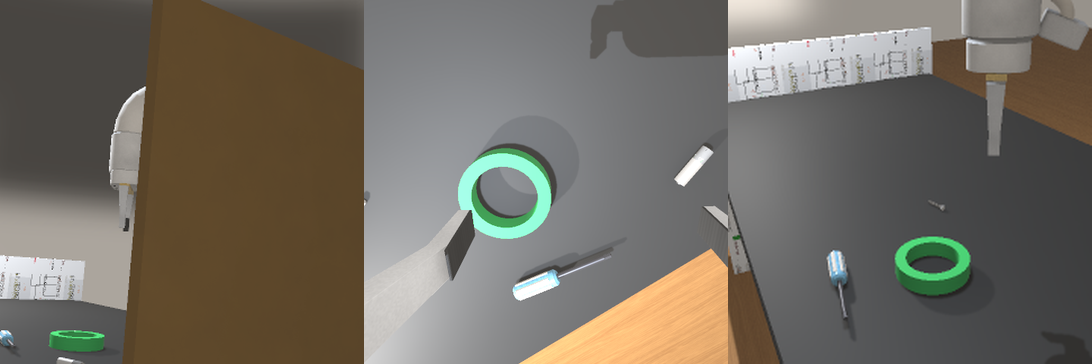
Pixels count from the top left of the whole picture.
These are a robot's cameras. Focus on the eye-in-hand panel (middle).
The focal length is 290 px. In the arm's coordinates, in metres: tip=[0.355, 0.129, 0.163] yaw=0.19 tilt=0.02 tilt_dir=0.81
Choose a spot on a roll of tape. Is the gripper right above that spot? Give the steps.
Roll of tape: at (494, 221)
Going straight down, the gripper lands at: (562, 123)
Gap right in the image: about -0.084 m
Gap up in the image: about -0.113 m
Image right, in the arm's axes = (cos(yaw), sin(yaw)) = (cos(0.19), sin(0.19)) = (0.982, 0.189)
Image up, in the arm's axes = (-sin(yaw), cos(yaw)) = (-0.189, 0.982)
Move = gap right * image right + gap up * image up = -0.084 * (0.982, 0.189) + (-0.113) * (-0.189, 0.982) = (-0.061, -0.127) m
Goal = tip + move = (0.355, 0.129) + (-0.061, -0.127) = (0.294, 0.002) m
Length of the move = sqrt((-0.061)^2 + (-0.127)^2) = 0.141 m
Lined up (within 0.02 m)? 0.141 >= 0.02, so no
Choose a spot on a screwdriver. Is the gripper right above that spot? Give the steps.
Screwdriver: at (549, 279)
Going straight down, the gripper lands at: (562, 123)
Gap right in the image: about -0.020 m
Gap up in the image: about -0.196 m
Image right, in the arm's axes = (cos(yaw), sin(yaw)) = (cos(0.19), sin(0.19)) = (0.982, 0.189)
Image up, in the arm's axes = (-sin(yaw), cos(yaw)) = (-0.189, 0.982)
Move = gap right * image right + gap up * image up = -0.020 * (0.982, 0.189) + (-0.196) * (-0.189, 0.982) = (0.017, -0.196) m
Goal = tip + move = (0.355, 0.129) + (0.017, -0.196) = (0.372, -0.067) m
Length of the move = sqrt(0.017^2 + (-0.196)^2) = 0.197 m
Lined up (within 0.02 m)? 0.197 >= 0.02, so no
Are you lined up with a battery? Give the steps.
Battery: at (693, 165)
Going straight down, the gripper lands at: (562, 123)
Gap right in the image: about 0.149 m
Gap up in the image: about -0.049 m
Image right, in the arm's axes = (cos(yaw), sin(yaw)) = (cos(0.19), sin(0.19)) = (0.982, 0.189)
Image up, in the arm's axes = (-sin(yaw), cos(yaw)) = (-0.189, 0.982)
Move = gap right * image right + gap up * image up = 0.149 * (0.982, 0.189) + (-0.049) * (-0.189, 0.982) = (0.156, -0.020) m
Goal = tip + move = (0.355, 0.129) + (0.156, -0.020) = (0.511, 0.109) m
Length of the move = sqrt(0.156^2 + (-0.020)^2) = 0.157 m
Lined up (within 0.02 m)? 0.157 >= 0.02, so no
